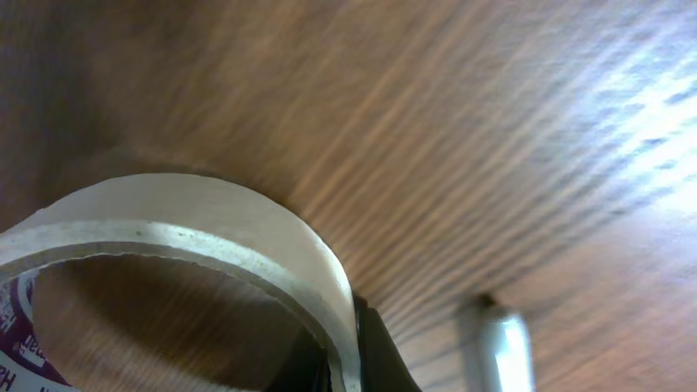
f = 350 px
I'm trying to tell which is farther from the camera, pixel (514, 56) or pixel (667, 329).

Pixel (667, 329).

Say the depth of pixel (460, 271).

About 3.5 inches.

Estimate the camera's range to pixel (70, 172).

About 3.4 inches.

